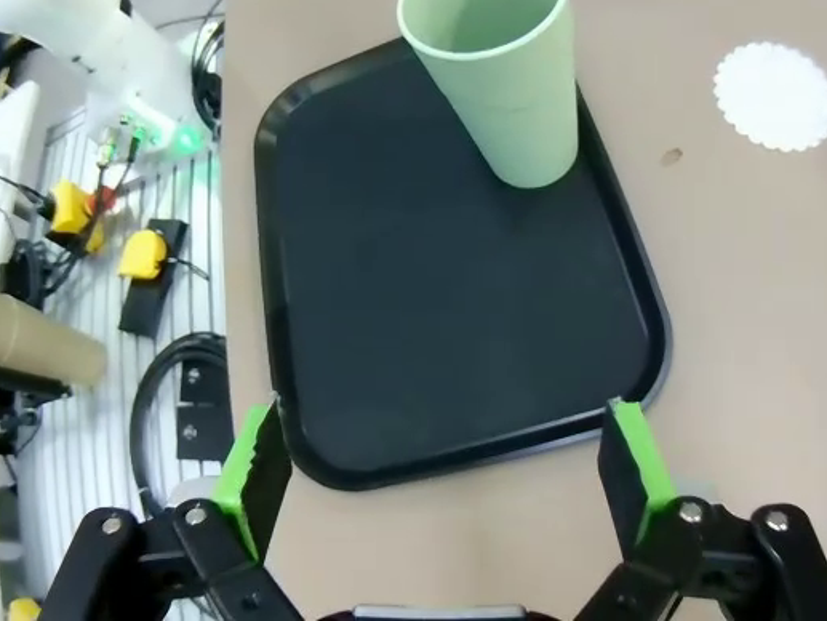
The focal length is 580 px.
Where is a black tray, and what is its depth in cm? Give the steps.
Pixel: (461, 316)
Endpoints: (265, 295), (625, 205)
Size in pixels = sqrt((625 - 265)^2 + (295 - 205)^2) = 371 px
Physical size: about 26.3 cm
Depth = focal length * physical size / size in pixels = 580 * 26.3 / 371 = 41.1 cm
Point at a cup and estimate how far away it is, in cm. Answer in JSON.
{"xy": [485, 20], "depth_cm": 32.5}
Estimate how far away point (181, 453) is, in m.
0.562
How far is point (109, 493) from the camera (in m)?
0.588
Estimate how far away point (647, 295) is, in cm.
33.6
